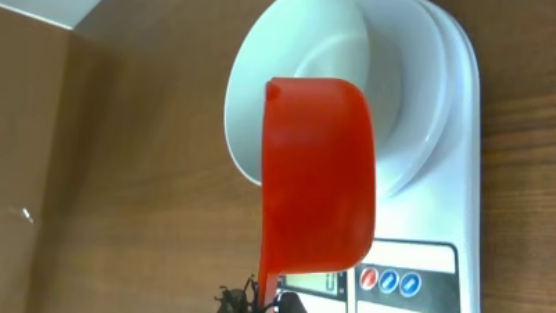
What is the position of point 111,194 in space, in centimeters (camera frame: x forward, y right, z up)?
(64.3, -23.9, -5.5)

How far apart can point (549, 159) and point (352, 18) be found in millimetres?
127

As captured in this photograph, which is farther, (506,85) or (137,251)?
(137,251)

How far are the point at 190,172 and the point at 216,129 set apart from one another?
60mm

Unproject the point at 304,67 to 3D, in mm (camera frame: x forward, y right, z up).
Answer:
(311, 18, 62)

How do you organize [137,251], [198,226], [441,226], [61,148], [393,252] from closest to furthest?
[441,226], [393,252], [198,226], [137,251], [61,148]

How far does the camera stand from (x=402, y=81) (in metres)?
0.252

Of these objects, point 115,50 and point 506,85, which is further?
point 115,50

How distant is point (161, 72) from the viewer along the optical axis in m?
0.594

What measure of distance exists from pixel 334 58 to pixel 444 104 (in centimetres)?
8.4

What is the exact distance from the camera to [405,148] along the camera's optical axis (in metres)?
0.248

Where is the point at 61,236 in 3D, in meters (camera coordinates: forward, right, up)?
(0.780, -0.378, -0.139)

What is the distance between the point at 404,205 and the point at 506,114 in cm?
7.5

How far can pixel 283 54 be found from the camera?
0.304 m

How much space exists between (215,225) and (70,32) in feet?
2.541

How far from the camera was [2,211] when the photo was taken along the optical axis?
0.860 meters

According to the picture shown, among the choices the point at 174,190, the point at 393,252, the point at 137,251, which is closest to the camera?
the point at 393,252

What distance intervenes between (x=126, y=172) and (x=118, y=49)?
0.780 feet

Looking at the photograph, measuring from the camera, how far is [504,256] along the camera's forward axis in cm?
23.6

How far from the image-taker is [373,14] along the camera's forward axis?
10.94 inches

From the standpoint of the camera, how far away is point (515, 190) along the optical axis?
0.781 feet

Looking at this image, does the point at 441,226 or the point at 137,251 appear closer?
the point at 441,226

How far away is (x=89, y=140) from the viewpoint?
0.760 metres
